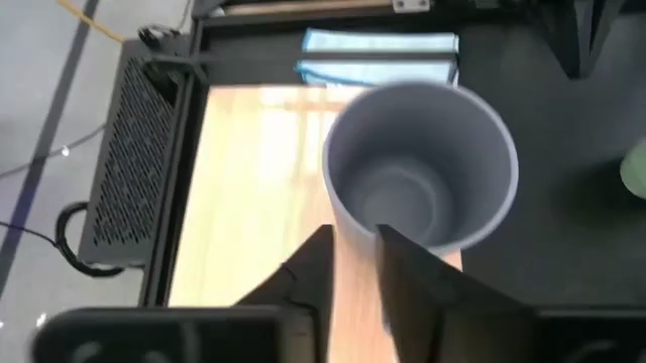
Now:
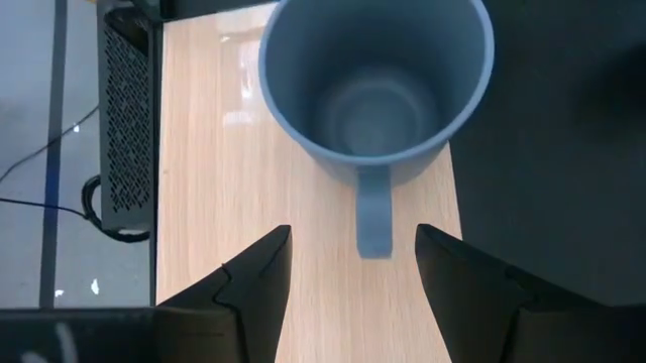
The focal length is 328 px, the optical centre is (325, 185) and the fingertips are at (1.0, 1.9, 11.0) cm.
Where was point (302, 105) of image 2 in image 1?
[341, 177]
